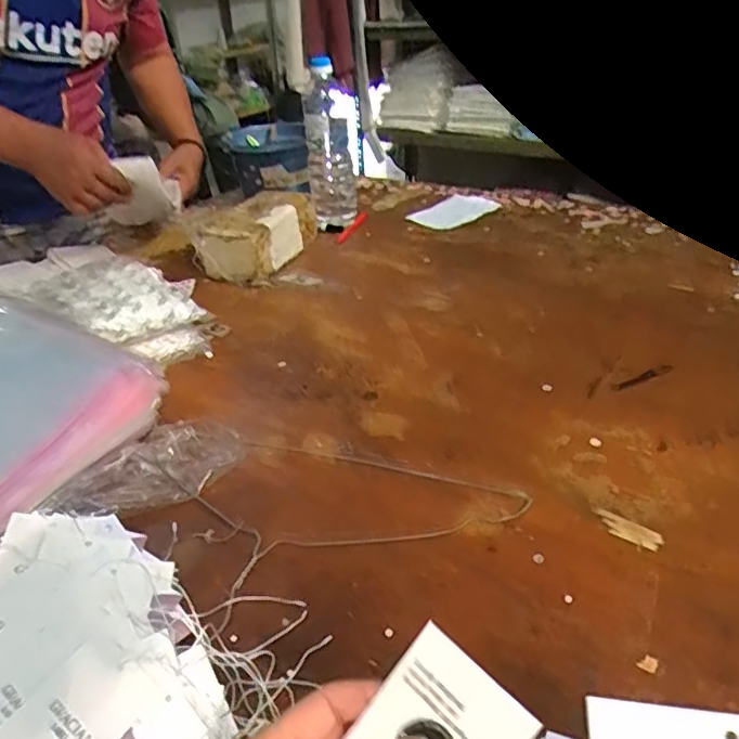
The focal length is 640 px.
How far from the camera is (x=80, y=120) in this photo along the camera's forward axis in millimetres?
1064

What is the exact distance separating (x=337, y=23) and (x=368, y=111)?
33.0cm

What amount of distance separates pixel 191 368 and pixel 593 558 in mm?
496

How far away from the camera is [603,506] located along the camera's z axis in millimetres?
536

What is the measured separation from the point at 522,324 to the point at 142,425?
18.21 inches

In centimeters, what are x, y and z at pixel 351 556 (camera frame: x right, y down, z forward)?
(-1.4, 14.6, 49.9)

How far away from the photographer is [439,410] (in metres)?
0.664

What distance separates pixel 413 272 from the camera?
3.112 ft

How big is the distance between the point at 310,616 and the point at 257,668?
0.165 ft

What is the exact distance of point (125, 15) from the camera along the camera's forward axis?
1.009m

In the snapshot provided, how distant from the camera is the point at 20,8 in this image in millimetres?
861

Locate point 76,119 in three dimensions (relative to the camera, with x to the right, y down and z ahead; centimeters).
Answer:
(-48.6, -41.4, 105.6)

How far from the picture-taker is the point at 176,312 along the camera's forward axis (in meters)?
0.762

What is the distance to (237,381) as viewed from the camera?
720 millimetres

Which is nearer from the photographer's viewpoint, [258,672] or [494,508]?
[258,672]

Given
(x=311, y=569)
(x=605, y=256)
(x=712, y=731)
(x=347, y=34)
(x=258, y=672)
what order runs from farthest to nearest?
(x=347, y=34)
(x=605, y=256)
(x=311, y=569)
(x=258, y=672)
(x=712, y=731)

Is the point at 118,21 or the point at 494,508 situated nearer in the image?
the point at 494,508

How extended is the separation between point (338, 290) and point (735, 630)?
0.635 meters

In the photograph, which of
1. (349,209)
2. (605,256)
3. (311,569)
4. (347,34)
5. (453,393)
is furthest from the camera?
(347,34)

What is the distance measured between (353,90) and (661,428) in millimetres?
2056

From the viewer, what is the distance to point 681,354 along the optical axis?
2.380 ft

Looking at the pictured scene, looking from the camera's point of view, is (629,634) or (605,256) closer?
(629,634)

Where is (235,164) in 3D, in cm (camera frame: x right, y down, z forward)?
(-24.0, -36.8, 114.1)
